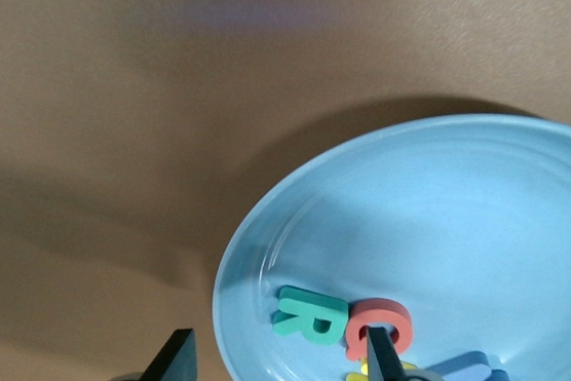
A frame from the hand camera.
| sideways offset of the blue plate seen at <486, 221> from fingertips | 0.085 metres right |
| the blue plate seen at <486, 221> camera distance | 0.163 metres |
